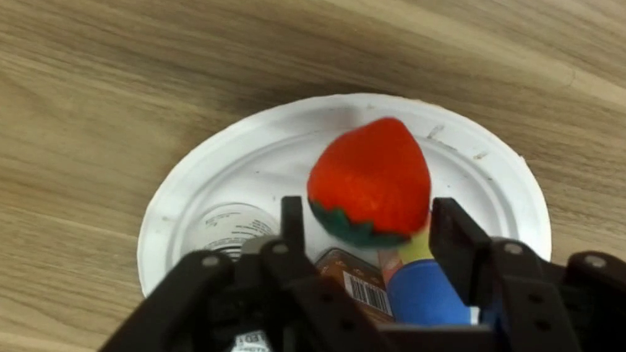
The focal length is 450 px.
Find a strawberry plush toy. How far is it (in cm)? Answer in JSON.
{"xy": [368, 185], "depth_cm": 14.8}
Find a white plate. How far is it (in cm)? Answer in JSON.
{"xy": [247, 167], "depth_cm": 22.5}
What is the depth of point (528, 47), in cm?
20.4
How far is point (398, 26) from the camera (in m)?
0.199
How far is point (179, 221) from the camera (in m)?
0.228
